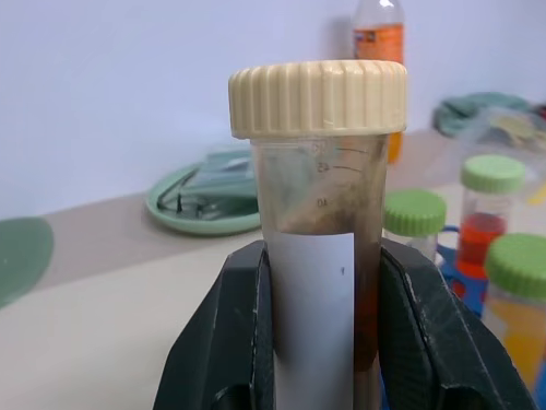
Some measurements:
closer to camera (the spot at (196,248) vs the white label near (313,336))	The white label near (313,336).
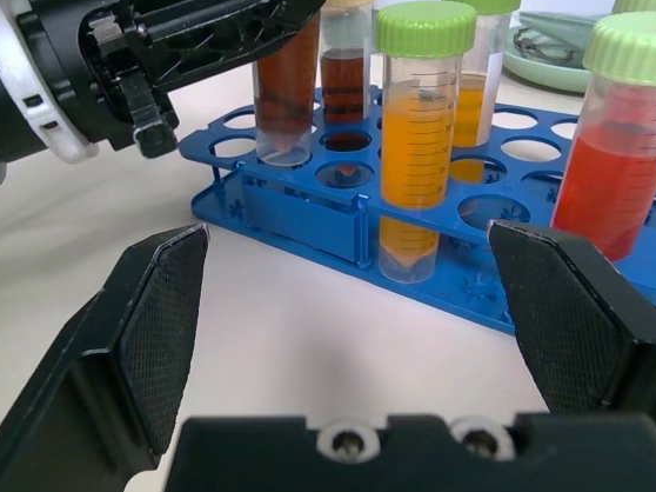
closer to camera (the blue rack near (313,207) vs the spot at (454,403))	The spot at (454,403).
